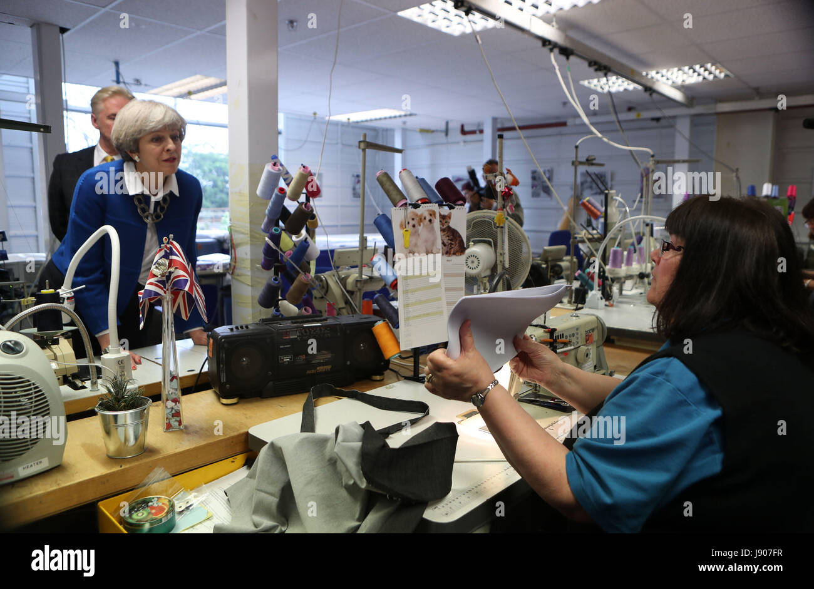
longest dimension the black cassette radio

About 1.3 feet.

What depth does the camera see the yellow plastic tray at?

About 4.3 feet.

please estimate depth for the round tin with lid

About 3.8 feet.

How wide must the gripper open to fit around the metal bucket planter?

About 0.3 feet.

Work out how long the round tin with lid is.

About 0.3 feet.

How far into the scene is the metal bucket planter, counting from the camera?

About 4.1 feet.

